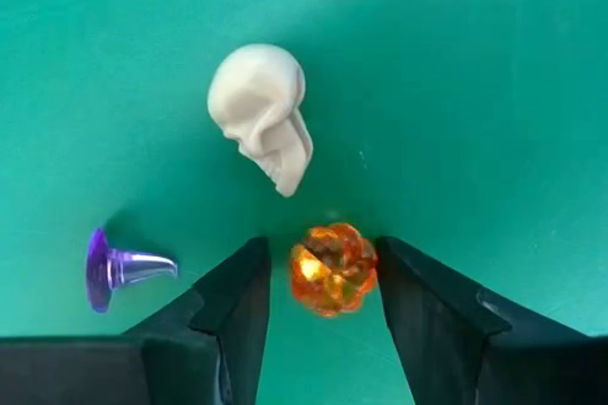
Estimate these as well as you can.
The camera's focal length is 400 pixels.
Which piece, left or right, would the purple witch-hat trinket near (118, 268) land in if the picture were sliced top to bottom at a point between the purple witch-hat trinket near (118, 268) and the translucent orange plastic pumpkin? left
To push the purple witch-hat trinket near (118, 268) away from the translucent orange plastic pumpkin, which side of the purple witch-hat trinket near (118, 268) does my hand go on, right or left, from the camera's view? right
